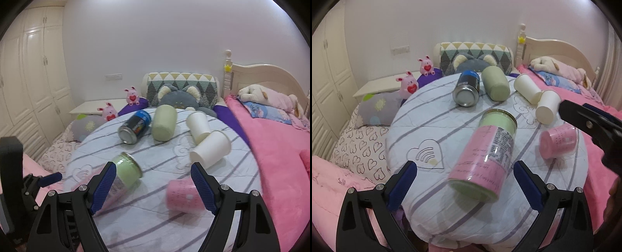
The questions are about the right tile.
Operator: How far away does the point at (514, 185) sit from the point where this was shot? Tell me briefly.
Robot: The distance from the camera to the point at (514, 185) is 15.6 cm.
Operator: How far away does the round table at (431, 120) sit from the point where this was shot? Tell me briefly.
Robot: The distance from the camera to the round table at (431, 120) is 25.5 cm.
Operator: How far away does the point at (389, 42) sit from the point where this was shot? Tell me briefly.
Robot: The distance from the camera to the point at (389, 42) is 87.1 cm.
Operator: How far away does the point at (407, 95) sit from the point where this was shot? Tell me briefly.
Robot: The distance from the camera to the point at (407, 95) is 55.3 cm.
